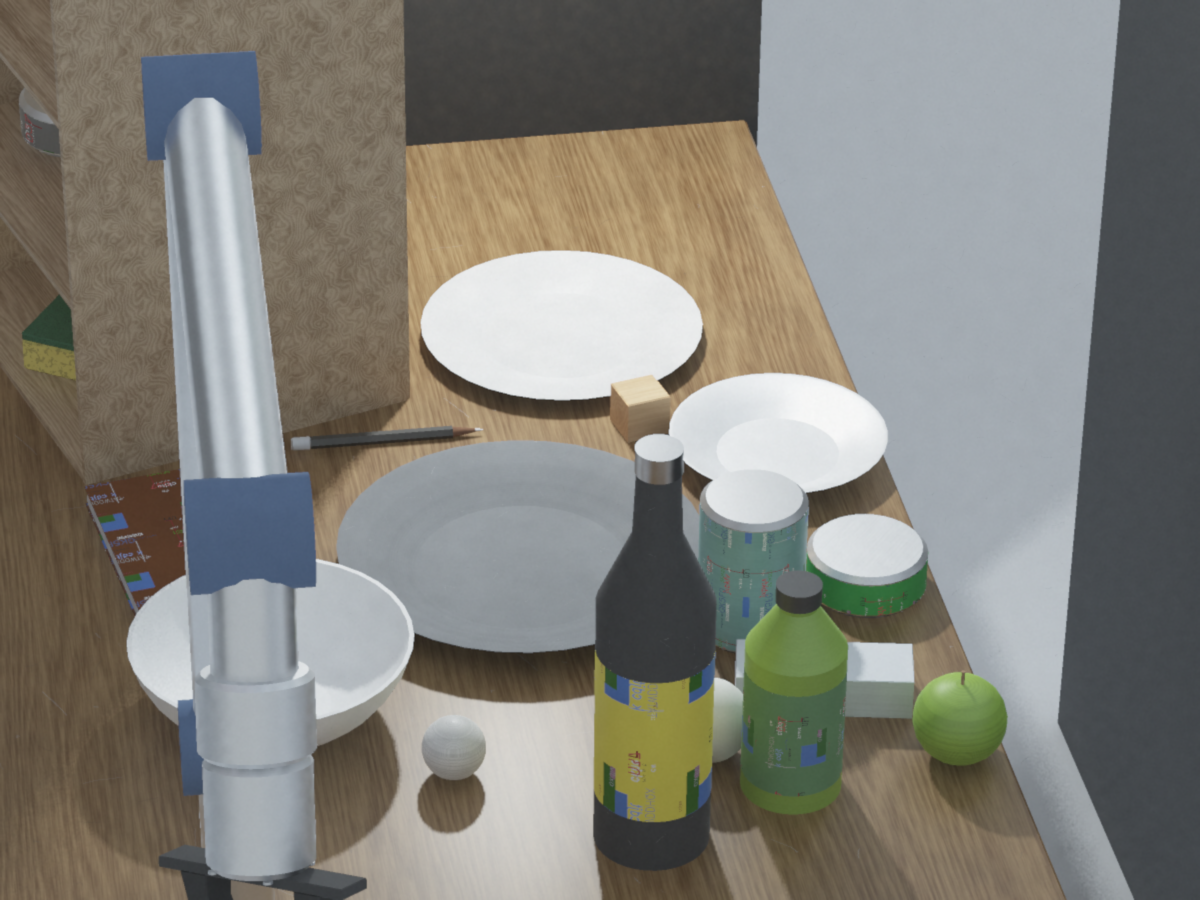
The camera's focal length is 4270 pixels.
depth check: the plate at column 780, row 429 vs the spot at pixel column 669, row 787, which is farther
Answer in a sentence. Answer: Out of the plate at column 780, row 429 and the spot at pixel column 669, row 787, the one further from the camera is the plate at column 780, row 429.
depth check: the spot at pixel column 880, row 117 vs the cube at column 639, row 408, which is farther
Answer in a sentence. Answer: Out of the spot at pixel column 880, row 117 and the cube at column 639, row 408, the one further from the camera is the spot at pixel column 880, row 117.
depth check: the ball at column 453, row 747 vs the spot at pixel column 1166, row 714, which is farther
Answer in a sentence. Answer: Out of the ball at column 453, row 747 and the spot at pixel column 1166, row 714, the one further from the camera is the spot at pixel column 1166, row 714.
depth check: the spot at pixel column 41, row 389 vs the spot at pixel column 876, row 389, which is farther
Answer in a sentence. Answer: Out of the spot at pixel column 41, row 389 and the spot at pixel column 876, row 389, the one further from the camera is the spot at pixel column 876, row 389.
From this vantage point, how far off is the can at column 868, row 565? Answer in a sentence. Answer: From the viewpoint of this photo, the can at column 868, row 565 is 9.7 ft away.
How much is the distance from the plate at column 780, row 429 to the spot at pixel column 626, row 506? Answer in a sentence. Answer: The distance from the plate at column 780, row 429 to the spot at pixel column 626, row 506 is 0.5 ft.
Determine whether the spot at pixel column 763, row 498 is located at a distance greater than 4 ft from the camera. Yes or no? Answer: yes
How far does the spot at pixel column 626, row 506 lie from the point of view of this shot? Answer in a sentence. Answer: By my estimate, the spot at pixel column 626, row 506 is 10.1 ft from the camera.
